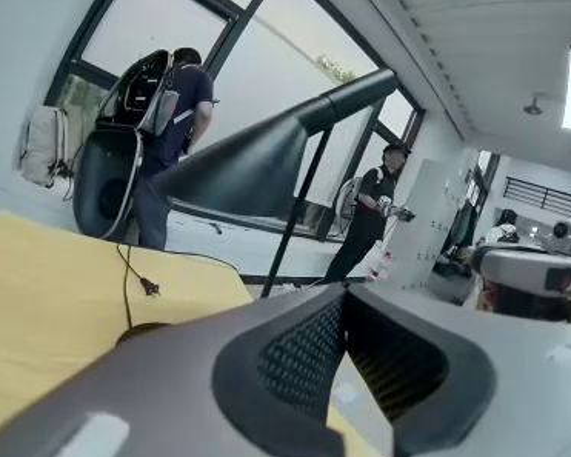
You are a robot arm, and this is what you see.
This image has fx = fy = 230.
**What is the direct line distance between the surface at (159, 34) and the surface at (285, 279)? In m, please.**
around 2.18 m

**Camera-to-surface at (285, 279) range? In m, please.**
around 2.25 m

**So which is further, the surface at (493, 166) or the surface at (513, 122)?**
the surface at (493, 166)

